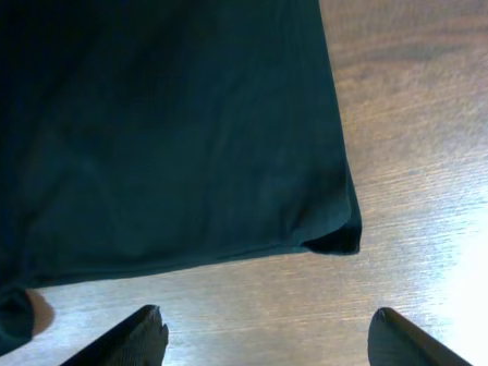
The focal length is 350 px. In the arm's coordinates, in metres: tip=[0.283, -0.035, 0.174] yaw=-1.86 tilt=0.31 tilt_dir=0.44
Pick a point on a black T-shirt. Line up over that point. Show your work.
Black T-shirt: at (134, 156)
Spot straight below the gripper: (316, 194)
Offset right in the image ≈ -0.152 m
Offset up in the image ≈ 0.025 m
Image right, in the arm's axes = (cos(yaw), sin(yaw)) = (cos(-1.86), sin(-1.86)) = (-0.285, -0.958)
Image up, in the arm's axes = (-sin(yaw), cos(yaw)) = (0.958, -0.285)
Move = offset right × image right + offset up × image up = -0.152 × (-0.285, -0.958) + 0.025 × (0.958, -0.285) = (0.067, 0.138) m
Goal = tip + move = (0.283, -0.035) + (0.067, 0.138) = (0.350, 0.103) m
Distance to move = √(0.067² + 0.138²) = 0.153 m
Lined up to begin with (within 0.02 m)? 0.153 ≥ 0.02, so no
